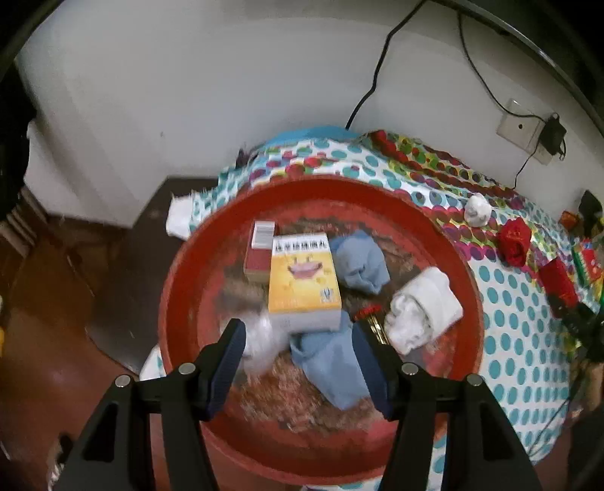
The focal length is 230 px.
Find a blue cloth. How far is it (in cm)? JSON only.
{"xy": [359, 261], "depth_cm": 20.4}
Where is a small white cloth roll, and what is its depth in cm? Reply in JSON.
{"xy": [476, 212], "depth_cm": 26.3}
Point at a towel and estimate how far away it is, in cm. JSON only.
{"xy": [424, 307], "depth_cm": 18.4}
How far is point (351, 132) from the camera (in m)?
0.341
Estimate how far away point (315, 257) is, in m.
0.193
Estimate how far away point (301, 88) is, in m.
0.324
